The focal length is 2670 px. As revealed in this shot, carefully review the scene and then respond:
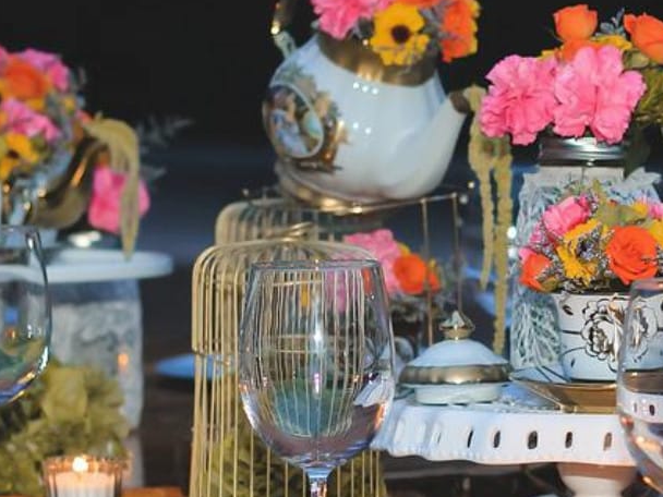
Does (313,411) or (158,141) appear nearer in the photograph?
(313,411)

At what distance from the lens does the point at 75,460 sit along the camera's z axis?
327 centimetres

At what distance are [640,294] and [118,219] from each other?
2896 millimetres

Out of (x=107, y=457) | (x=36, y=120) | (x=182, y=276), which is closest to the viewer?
(x=107, y=457)

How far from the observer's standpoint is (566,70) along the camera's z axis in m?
2.88

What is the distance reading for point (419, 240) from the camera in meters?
7.89

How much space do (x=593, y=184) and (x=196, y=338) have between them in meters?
0.63

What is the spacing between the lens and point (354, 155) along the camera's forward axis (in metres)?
3.58

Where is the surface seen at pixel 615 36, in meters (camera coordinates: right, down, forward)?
(0.31, -0.23, 2.92)

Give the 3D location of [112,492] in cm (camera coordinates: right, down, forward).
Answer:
(-27, 30, 326)

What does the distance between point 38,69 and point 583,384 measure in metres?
1.84

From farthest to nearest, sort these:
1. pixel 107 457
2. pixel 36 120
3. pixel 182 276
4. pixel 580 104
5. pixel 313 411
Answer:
pixel 182 276
pixel 36 120
pixel 107 457
pixel 580 104
pixel 313 411

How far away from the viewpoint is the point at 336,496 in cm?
312

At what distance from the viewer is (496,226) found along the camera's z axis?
10.6 feet

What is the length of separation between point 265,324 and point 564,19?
36.1 inches

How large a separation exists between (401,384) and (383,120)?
0.69 meters

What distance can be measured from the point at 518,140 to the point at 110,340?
1.74 m

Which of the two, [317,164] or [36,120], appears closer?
[317,164]

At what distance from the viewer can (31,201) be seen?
4370 millimetres

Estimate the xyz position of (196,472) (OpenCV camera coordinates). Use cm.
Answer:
(-16, 27, 318)

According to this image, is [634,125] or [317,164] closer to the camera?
[634,125]

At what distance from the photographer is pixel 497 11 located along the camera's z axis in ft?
26.4

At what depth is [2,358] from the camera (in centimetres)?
274
